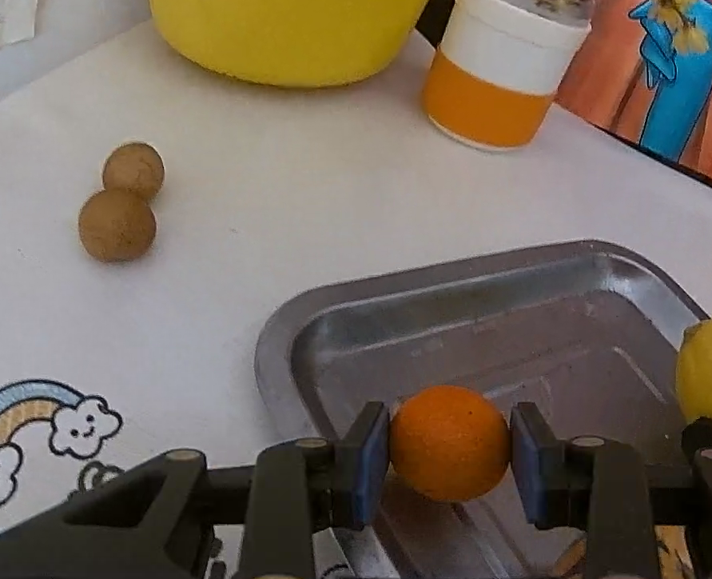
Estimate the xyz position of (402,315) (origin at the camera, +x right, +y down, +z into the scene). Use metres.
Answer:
(0.017, 0.009, 0.213)

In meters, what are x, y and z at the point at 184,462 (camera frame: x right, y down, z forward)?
(-0.032, 0.031, 0.101)

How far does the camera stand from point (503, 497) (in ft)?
0.57

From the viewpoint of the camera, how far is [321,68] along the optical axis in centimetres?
31.2

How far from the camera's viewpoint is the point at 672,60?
591 mm

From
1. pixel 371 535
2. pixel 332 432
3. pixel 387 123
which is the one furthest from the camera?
pixel 387 123

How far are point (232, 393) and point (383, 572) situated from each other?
0.239ft

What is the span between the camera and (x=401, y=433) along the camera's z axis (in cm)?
14.7

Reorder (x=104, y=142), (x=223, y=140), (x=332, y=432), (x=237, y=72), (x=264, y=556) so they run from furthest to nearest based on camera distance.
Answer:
(x=237, y=72)
(x=223, y=140)
(x=104, y=142)
(x=332, y=432)
(x=264, y=556)

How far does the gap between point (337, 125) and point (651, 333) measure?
0.20 metres

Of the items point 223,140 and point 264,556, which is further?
point 223,140

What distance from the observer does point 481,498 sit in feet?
0.56

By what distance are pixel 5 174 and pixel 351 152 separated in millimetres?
173

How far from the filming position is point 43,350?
0.563 feet

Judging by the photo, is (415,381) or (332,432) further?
(415,381)

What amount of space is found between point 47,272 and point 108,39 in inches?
8.26

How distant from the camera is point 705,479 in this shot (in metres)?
0.08

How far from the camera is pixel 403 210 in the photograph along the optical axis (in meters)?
0.28

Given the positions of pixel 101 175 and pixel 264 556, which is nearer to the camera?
pixel 264 556

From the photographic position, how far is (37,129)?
250 millimetres

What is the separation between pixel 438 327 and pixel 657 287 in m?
0.12

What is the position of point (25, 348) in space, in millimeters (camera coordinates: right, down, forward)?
(-108, 19, 170)

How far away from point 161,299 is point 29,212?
0.07 m
